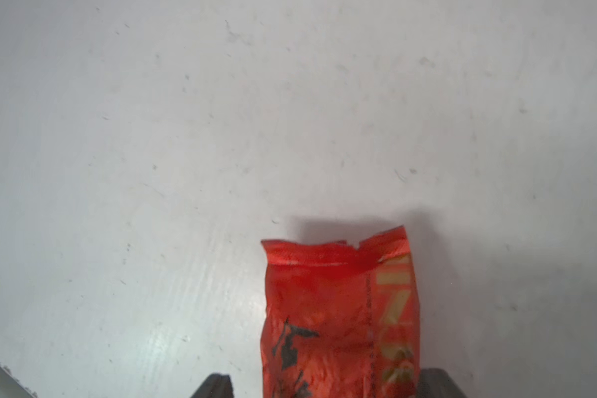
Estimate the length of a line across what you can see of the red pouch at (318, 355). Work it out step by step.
Actual size ≈ 4.9 cm
Endpoints: (262, 357), (418, 352)
Size in the image = sqrt((418 - 262)^2 + (357 - 352)^2) = 156 px
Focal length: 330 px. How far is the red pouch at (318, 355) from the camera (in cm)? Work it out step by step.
Depth = focal length * actual size / size in the image = 330 * 4.9 / 156 = 10.4 cm
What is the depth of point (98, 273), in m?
0.174
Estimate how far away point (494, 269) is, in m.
0.114
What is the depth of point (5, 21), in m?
0.215
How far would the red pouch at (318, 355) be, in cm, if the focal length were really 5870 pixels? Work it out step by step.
Depth = focal length * actual size / size in the image = 5870 * 4.9 / 156 = 184.4 cm
